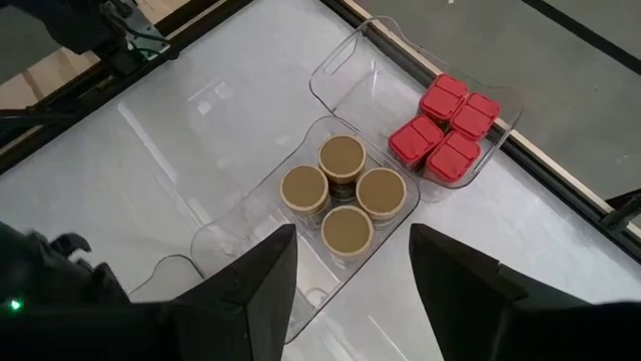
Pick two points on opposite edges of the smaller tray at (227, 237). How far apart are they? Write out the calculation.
Physical size ≈ 20.1 cm
Opposite edges: (261, 182), (356, 271)
Size in pixels = √((356 - 261)² + (271 - 182)²) = 130 px
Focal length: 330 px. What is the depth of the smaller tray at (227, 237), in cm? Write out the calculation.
Depth = focal length · physical size / size in pixels = 330 · 20.1 / 130 = 51.0 cm
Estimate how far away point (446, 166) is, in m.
0.414
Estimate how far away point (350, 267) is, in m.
0.465
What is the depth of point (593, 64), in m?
1.542
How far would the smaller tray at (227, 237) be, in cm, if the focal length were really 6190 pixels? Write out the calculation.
Depth = focal length · physical size / size in pixels = 6190 · 20.1 / 130 = 957.1 cm
